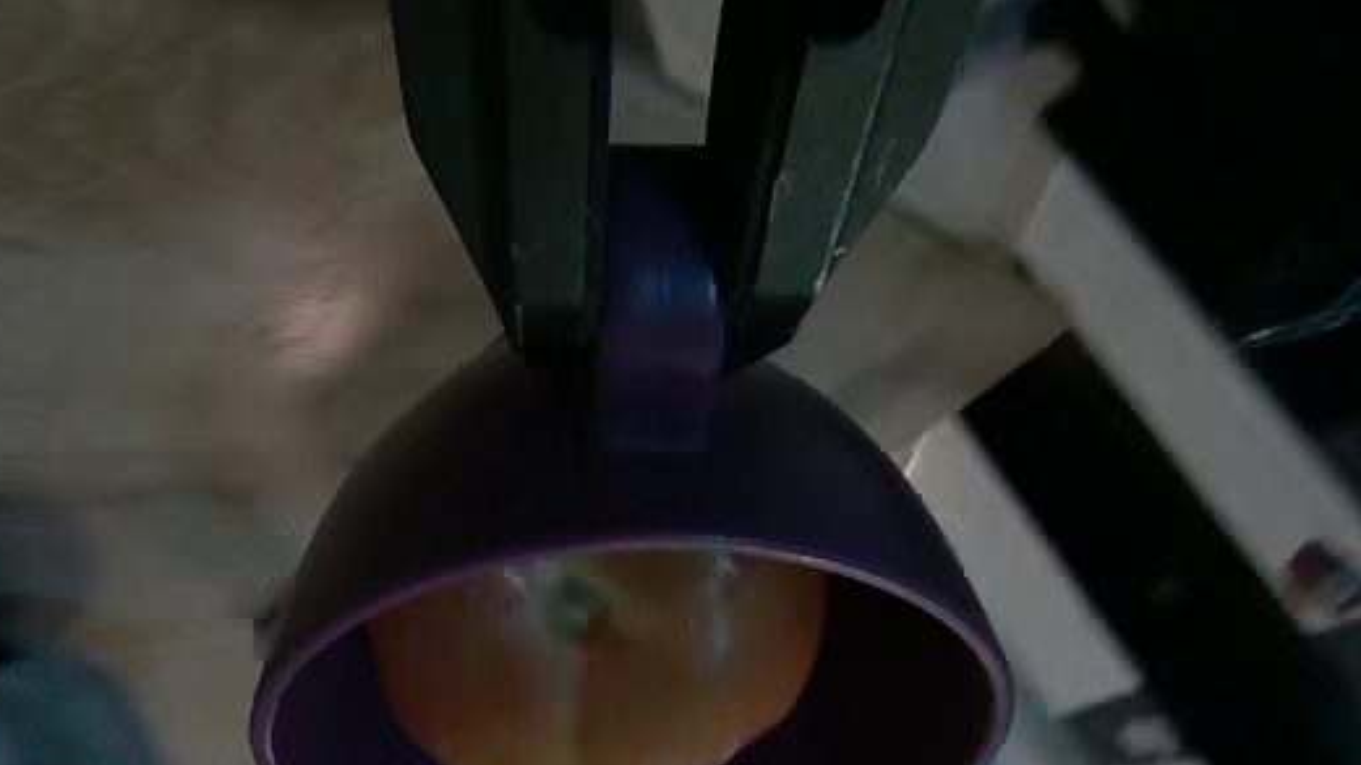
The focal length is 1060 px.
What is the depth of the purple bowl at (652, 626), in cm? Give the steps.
True span ~ 8.4 cm
Endpoints: (291, 602), (1002, 650)
Apparent span = sqrt((1002 - 291)**2 + (650 - 602)**2) = 713 px
Depth = focal length * true span / apparent span = 1060 * 8.4 / 713 = 12.5 cm
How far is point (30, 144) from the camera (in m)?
0.213
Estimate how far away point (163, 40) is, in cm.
20.5
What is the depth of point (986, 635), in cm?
12.1
